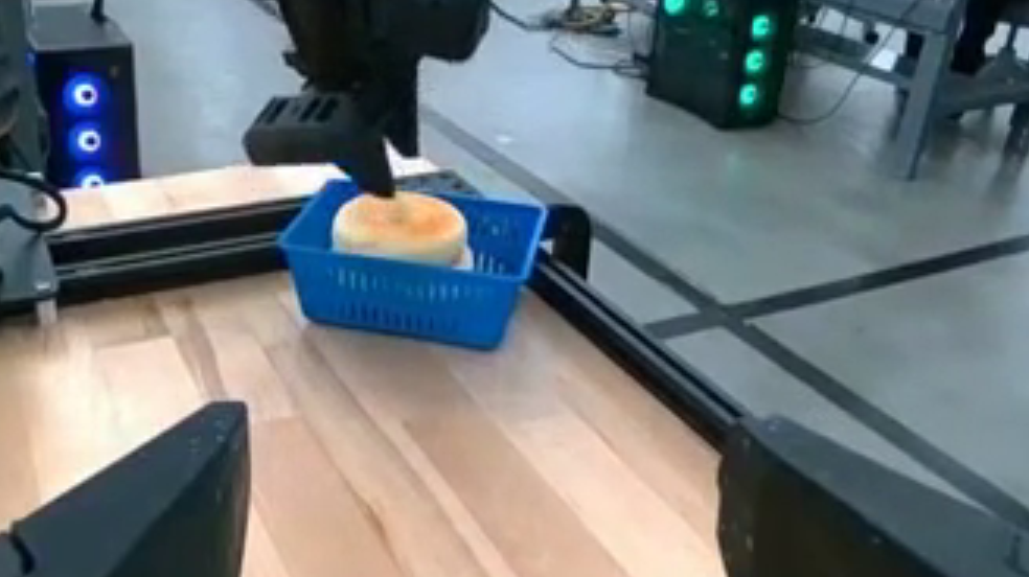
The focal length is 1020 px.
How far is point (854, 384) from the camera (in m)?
2.148
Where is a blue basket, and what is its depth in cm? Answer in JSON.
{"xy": [362, 293], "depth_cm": 62.9}
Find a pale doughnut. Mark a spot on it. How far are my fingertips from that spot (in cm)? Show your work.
Where the fingertips would meet: at (495, 447), depth ≈ 10.9 cm
Pale doughnut: at (406, 227), depth ≈ 62.4 cm
Forward = object depth - fingertip depth = 62.4 - 10.9 = 51.5 cm
Right of the fingertips ≈ -0.5 cm
Down from the fingertips ≈ -4.7 cm
Distance = sqrt(forward^2 + right^2 + down^2) = sqrt(51.5^2 + (-0.5)^2 + (-4.7)^2) = 51.7 cm
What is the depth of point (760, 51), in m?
3.427
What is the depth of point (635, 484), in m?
0.520
